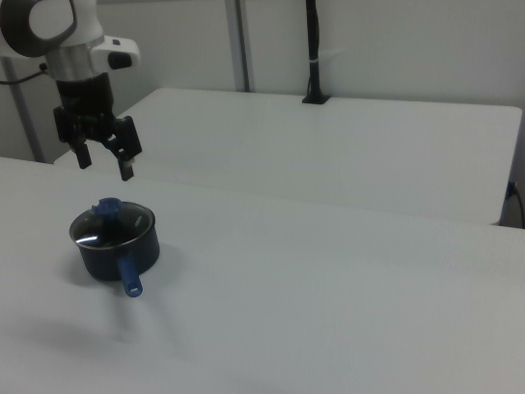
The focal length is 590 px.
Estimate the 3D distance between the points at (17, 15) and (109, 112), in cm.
21.1
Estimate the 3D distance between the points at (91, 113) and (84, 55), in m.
0.09
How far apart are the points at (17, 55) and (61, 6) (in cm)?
8.1
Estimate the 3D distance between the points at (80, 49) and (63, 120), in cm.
15.5
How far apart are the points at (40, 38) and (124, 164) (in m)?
0.24
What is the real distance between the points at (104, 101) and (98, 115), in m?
0.02
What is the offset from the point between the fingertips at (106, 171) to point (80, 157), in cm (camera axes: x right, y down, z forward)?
-4.3, -2.2, 0.4
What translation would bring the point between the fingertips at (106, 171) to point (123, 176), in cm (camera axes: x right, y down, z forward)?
3.3, 1.1, -3.6
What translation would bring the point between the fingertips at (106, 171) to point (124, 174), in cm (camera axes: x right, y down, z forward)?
3.5, 0.8, -3.7
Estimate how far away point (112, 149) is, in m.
0.89
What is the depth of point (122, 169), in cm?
90.2
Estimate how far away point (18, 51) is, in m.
0.71
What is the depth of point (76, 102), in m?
0.84
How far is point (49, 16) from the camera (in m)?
0.71
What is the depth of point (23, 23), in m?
0.69
